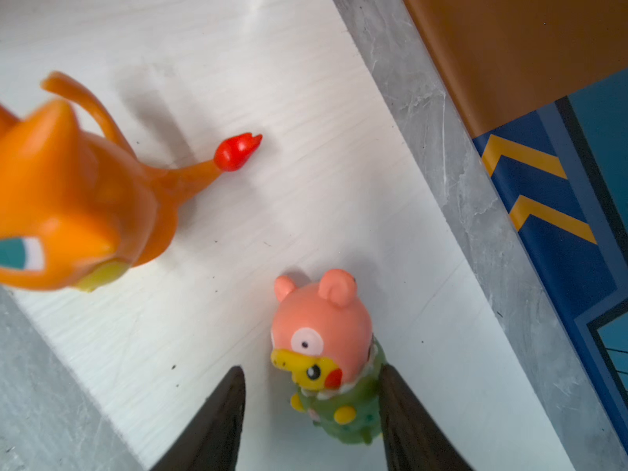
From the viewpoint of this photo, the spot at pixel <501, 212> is 12.9 inches away.
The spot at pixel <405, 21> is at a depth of 11.3 inches.
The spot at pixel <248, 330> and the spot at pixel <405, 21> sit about 13.3 inches from each other.
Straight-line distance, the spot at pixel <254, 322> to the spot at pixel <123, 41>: 5.0 inches.
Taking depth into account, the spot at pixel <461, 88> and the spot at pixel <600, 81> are 4.8 inches apart.
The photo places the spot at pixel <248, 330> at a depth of 4.7 inches.
